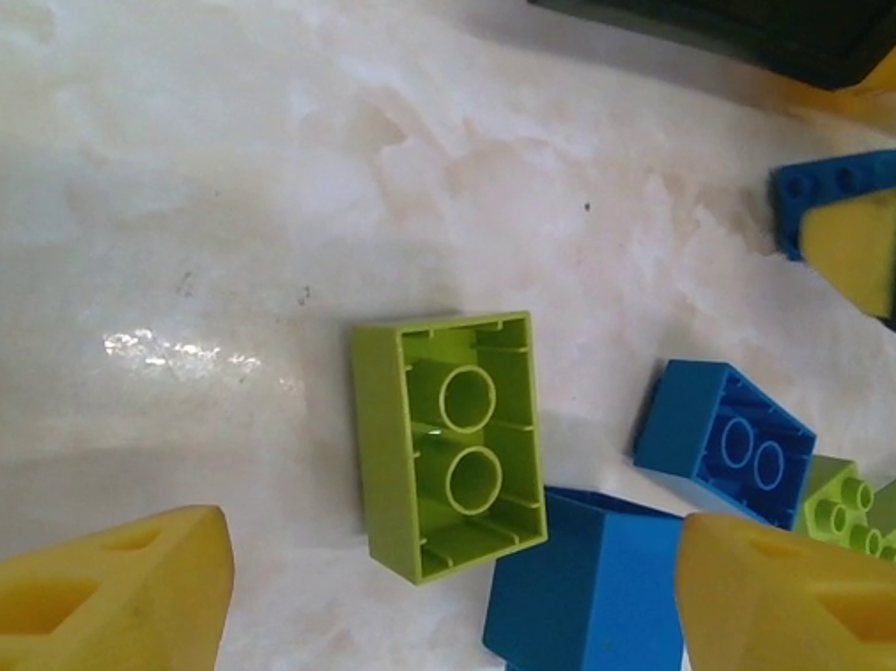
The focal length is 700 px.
**To start with the rightmost of the two items in the image, which should the arm pick up, the lime brick seen at 447,383 or the tall blue brick seen at 808,186?
A) the tall blue brick
B) the lime brick**
A

**Sweeping upward from the bottom border of the picture, would the tall blue brick seen at 808,186 be reached before the lime brick seen at 447,383?
A) yes
B) no**
B

**To push the tall blue brick seen at 808,186 away from the lime brick seen at 447,383, should I put my hand on the left or right side of the tall blue brick seen at 808,186, as seen from the camera?
A) left
B) right**
A

